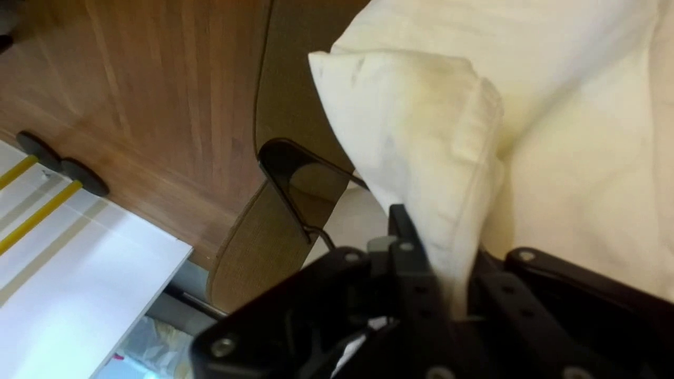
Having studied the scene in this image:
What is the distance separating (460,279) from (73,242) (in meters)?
3.283

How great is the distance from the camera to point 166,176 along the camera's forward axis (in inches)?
87.18

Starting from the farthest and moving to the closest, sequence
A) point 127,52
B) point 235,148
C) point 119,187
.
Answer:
point 119,187 → point 235,148 → point 127,52

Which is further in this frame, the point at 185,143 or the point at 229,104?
the point at 185,143

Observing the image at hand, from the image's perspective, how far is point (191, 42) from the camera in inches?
52.83

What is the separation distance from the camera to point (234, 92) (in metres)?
1.460

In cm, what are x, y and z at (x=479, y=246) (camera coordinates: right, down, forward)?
(4.6, 1.8, 12.8)

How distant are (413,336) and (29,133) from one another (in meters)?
3.205

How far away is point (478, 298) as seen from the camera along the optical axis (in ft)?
0.329

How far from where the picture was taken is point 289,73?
62.5 cm

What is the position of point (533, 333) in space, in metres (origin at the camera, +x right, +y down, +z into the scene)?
(0.040, 0.030, 0.080)

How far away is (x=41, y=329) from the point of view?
99.87 inches

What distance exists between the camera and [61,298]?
262.8 centimetres

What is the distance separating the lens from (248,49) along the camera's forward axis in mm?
1271

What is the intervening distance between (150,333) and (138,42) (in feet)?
8.859

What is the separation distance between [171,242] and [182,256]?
140mm

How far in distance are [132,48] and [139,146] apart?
0.717m

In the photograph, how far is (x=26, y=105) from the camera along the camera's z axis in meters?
2.217

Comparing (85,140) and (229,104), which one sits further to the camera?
(85,140)

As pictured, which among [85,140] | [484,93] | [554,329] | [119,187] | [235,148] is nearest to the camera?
[554,329]

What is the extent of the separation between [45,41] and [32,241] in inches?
63.23

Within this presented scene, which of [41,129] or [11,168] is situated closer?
[41,129]

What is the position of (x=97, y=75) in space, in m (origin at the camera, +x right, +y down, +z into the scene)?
(-1.079, -0.513, 1.717)
